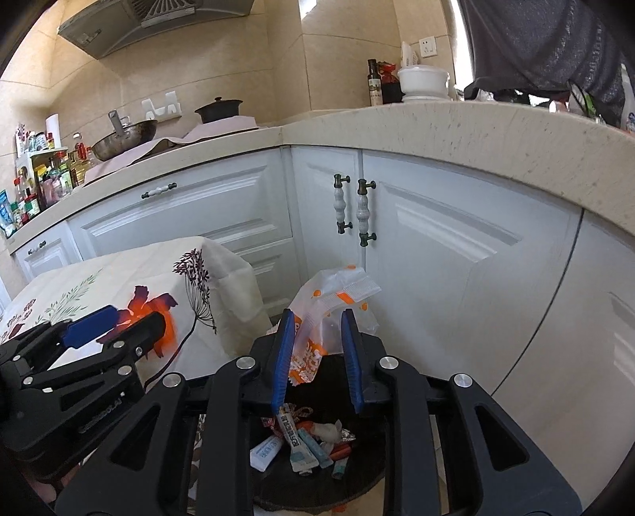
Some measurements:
Which sits closer to the camera, the surface at <395, 393> or the surface at <189, 249>, in this frame?
=> The surface at <395, 393>.
Estimate the camera's range to the surface at <328, 332>. Report lengths in mm.
=> 111 millimeters.
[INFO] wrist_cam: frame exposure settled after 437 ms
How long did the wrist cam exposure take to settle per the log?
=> 437 ms
How far back from the lens is the beige counter at pixel <437, 123>, in mm?
=> 189 millimeters.
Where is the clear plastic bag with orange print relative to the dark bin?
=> It's right above the dark bin's opening, between the blue-tipped gripper jaws.
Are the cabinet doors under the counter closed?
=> Yes, the white cabinet doors are shut.
From this vantage point, how far off is the surface at <238, 64>, in mm?
=> 912 millimeters.
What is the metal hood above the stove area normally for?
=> Extracting cooking smoke and steam
